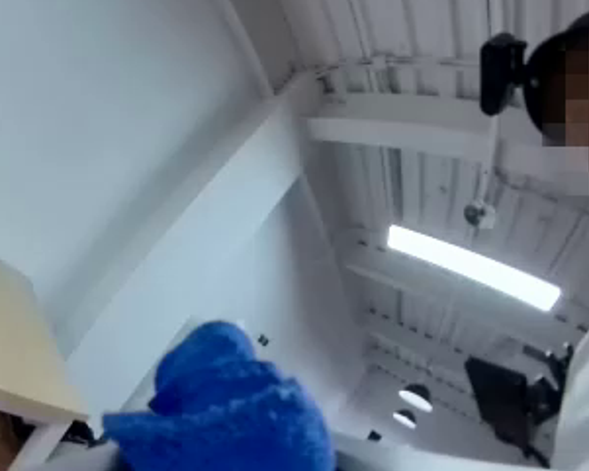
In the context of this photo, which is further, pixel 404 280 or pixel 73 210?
pixel 404 280

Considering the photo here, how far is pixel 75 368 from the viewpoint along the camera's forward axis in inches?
41.25

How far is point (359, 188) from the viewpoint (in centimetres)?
290.6

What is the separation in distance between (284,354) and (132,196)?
2.533m

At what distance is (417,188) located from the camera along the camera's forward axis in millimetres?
2482

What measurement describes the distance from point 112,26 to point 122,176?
747 millimetres

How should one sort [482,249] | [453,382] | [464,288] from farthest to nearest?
1. [453,382]
2. [464,288]
3. [482,249]

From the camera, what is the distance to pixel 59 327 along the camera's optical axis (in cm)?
115.4

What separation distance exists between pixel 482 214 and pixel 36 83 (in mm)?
2255

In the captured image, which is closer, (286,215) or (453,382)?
(286,215)

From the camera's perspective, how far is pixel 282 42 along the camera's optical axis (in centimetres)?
189.6

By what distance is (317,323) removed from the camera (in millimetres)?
3678

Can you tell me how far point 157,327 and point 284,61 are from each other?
1915 mm

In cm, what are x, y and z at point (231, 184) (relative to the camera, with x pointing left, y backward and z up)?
(34.7, -166.9, 29.7)

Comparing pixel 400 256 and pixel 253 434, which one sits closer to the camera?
pixel 253 434

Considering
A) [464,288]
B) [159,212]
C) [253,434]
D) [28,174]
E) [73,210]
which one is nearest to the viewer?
[253,434]

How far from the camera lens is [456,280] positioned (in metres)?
3.062

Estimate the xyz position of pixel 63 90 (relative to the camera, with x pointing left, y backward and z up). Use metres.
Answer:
(0.955, -1.009, 0.691)

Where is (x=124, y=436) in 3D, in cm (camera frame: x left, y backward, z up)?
(4.0, -5.4, -5.0)

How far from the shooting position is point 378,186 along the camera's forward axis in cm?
271.9

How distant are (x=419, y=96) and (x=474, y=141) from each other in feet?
1.641

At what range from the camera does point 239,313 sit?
243.4 cm

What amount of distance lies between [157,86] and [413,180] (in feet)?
6.511
